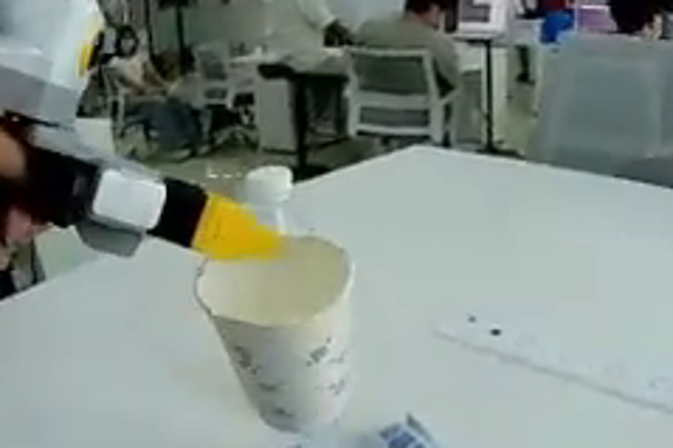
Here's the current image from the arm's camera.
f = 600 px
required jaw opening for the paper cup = 5.7 centimeters
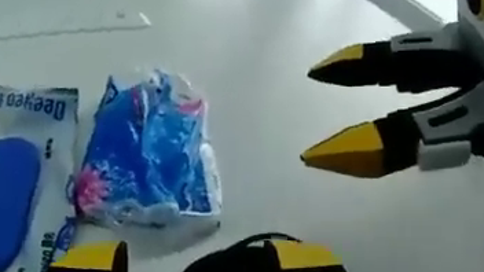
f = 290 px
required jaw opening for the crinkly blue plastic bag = 10.0 centimeters
